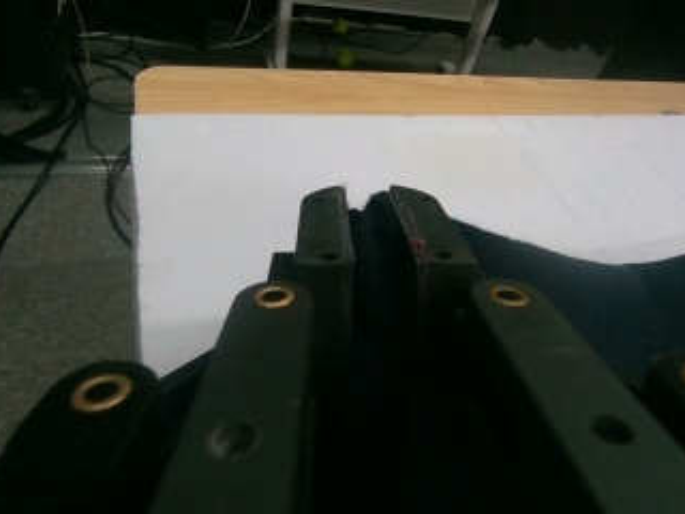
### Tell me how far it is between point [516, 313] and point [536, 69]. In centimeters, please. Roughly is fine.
244 centimeters

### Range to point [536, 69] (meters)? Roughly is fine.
2.17 meters

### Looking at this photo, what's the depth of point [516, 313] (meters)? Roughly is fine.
0.07 meters

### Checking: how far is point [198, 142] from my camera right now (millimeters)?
295 millimeters

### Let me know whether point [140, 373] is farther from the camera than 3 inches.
No

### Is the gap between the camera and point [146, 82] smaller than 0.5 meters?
Yes

